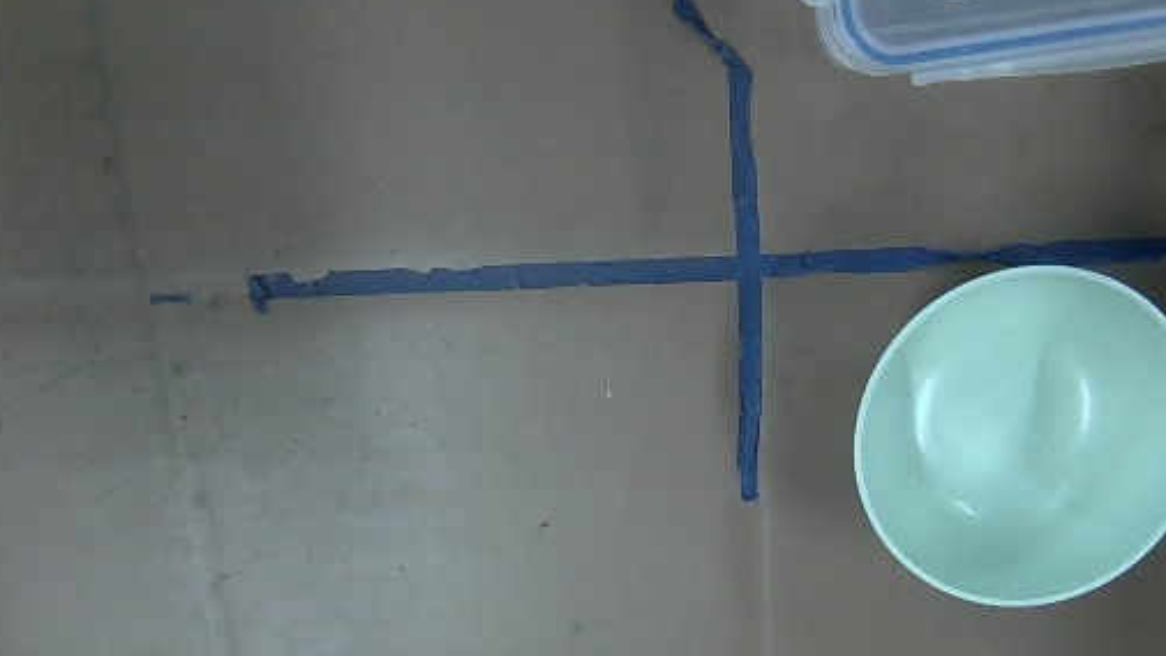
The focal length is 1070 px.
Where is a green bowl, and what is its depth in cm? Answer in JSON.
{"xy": [1030, 433], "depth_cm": 45.4}
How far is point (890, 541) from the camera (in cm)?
41.5
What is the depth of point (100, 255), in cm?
43.3
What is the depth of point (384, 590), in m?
0.477
